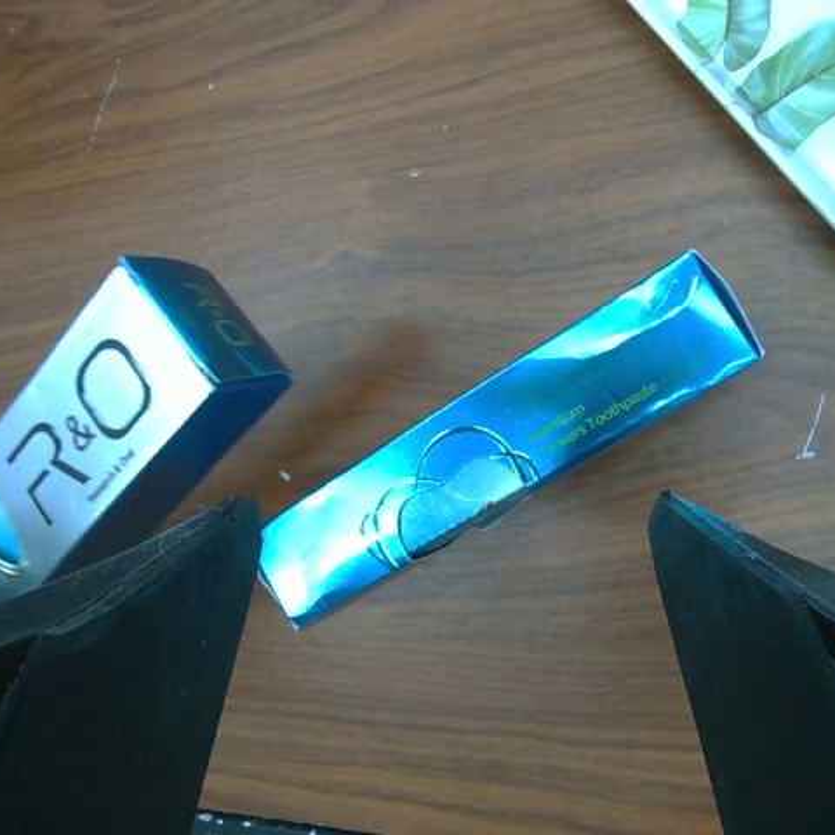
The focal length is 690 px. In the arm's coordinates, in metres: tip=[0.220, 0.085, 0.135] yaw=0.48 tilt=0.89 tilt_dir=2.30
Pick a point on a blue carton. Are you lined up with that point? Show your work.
Blue carton: at (507, 446)
Where the gripper would land if lowered vertically: (524, 478)
Offset right in the image ≈ -0.006 m
Offset up in the image ≈ 0.011 m
Image right, in the arm's axes = (cos(yaw), sin(yaw)) = (cos(0.48), sin(0.48)) = (0.887, 0.462)
Image up, in the arm's axes = (-sin(yaw), cos(yaw)) = (-0.462, 0.887)
Move = offset right × image right + offset up × image up = -0.006 × (0.887, 0.462) + 0.011 × (-0.462, 0.887) = (-0.010, 0.007) m
Goal = tip + move = (0.220, 0.085) + (-0.010, 0.007) = (0.210, 0.092) m
Distance to move = √((-0.010)² + 0.007²) = 0.012 m
Lined up (within 0.02 m)? 0.012 < 0.02, so yes
